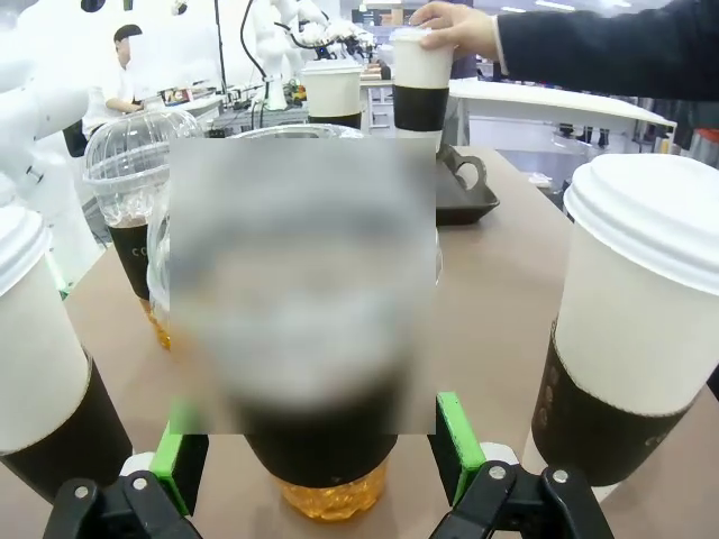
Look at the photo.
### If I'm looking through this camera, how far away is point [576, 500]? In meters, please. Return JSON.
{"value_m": 0.08}

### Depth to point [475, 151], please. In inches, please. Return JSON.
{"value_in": 29}

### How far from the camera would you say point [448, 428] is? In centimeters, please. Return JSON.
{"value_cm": 12}

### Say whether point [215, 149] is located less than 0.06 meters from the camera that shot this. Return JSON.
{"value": false}

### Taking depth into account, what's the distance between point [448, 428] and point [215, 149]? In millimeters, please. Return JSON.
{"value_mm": 104}

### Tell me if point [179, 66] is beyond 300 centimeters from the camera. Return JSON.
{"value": false}

